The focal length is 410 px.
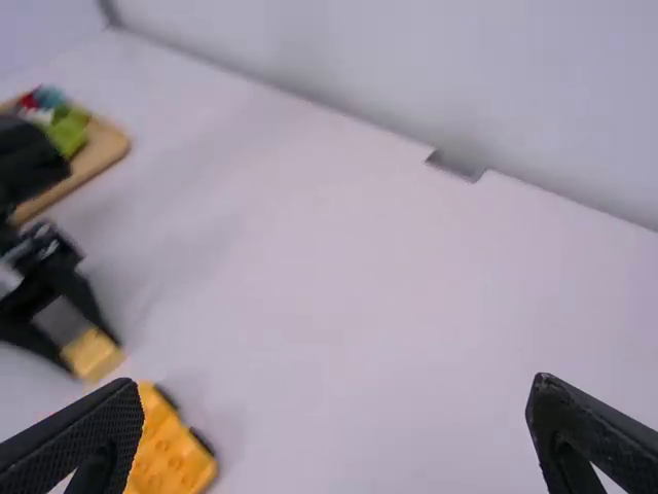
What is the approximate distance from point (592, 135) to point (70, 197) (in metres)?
0.58

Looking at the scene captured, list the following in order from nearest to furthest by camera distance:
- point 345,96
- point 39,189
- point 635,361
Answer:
point 635,361 → point 39,189 → point 345,96

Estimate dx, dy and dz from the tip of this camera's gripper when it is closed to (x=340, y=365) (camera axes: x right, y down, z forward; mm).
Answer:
(8, 58, 232)

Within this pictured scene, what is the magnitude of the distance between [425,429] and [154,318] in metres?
0.25

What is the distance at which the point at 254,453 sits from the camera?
0.29 meters

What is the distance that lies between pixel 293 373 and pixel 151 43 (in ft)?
2.27

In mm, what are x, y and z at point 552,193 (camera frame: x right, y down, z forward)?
(238, -62, 429)

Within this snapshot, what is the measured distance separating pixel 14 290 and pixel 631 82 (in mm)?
531

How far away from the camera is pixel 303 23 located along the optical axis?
517 millimetres

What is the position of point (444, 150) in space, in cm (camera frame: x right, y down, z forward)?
(13.9, -12.2, 48.8)

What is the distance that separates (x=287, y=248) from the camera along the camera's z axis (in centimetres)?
40.6

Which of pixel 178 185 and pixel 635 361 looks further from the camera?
pixel 178 185

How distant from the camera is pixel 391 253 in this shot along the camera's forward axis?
1.292 feet

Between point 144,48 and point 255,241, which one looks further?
point 144,48

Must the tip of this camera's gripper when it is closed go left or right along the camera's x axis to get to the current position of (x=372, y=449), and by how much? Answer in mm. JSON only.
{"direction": "right", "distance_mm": 30}

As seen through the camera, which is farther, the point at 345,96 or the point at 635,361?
the point at 345,96

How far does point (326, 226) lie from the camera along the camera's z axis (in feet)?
1.38

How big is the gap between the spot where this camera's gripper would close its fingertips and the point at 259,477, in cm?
22.8

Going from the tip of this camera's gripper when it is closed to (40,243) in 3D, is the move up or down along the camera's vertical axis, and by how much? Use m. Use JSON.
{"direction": "up", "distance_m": 0.041}

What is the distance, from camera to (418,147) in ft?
1.61

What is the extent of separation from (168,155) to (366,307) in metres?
0.33

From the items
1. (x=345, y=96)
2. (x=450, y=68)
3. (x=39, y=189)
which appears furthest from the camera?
(x=345, y=96)

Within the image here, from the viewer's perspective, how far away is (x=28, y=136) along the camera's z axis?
34.0 centimetres

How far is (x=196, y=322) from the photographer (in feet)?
1.19

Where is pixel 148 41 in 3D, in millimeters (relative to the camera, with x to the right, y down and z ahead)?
(-335, -387, 736)

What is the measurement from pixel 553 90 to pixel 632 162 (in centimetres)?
10.2

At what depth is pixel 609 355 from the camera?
1.038 feet
